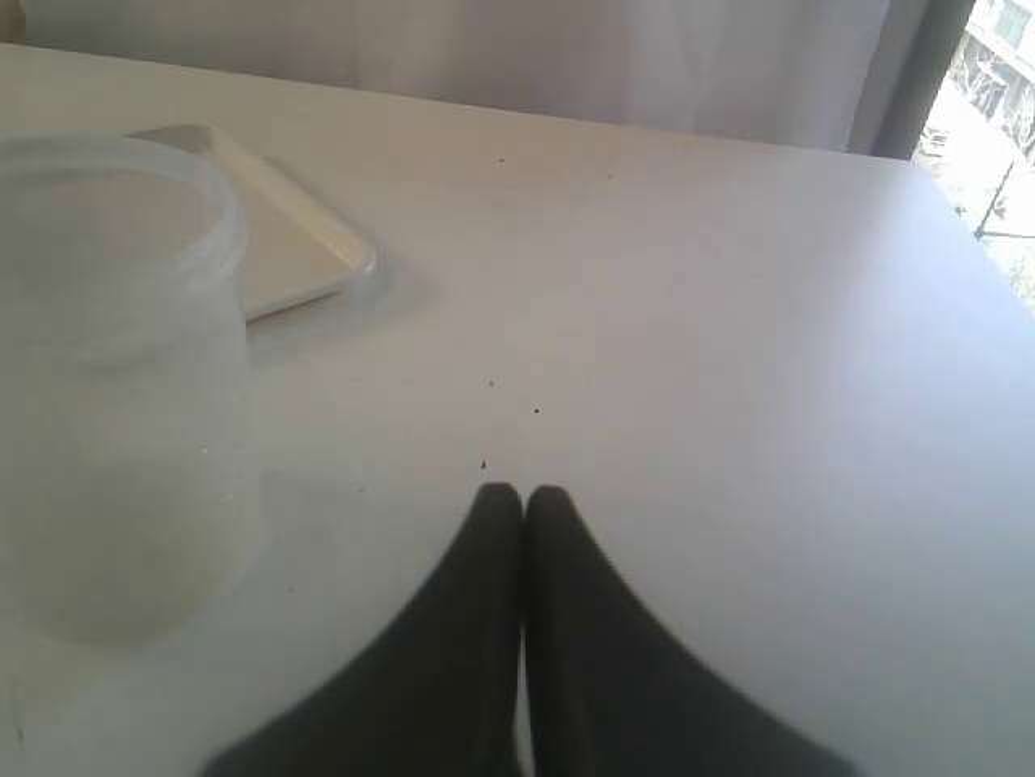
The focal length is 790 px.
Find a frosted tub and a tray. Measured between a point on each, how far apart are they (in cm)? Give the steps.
Frosted tub: pixel (115, 373), depth ≈ 17.7 cm
Tray: pixel (299, 245), depth ≈ 41.9 cm
Difference in the image plane ≈ 6.7 cm
Depth difference = 41.9 − 17.7 = 24.2 cm
Distance = √(difference in the image plane² + depth difference²) = √(6.7² + 24.2²) = 25.1 cm
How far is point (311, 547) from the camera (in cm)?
26.7
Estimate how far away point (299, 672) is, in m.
0.232
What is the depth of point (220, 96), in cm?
58.0
